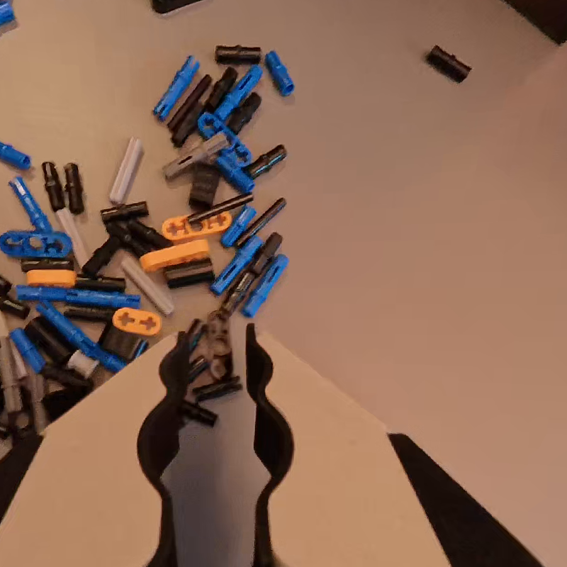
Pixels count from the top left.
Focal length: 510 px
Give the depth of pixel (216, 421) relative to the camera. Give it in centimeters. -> ~16.1 cm
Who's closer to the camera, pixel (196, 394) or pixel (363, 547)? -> pixel (363, 547)
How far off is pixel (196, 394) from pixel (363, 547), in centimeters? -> ~9.9 cm
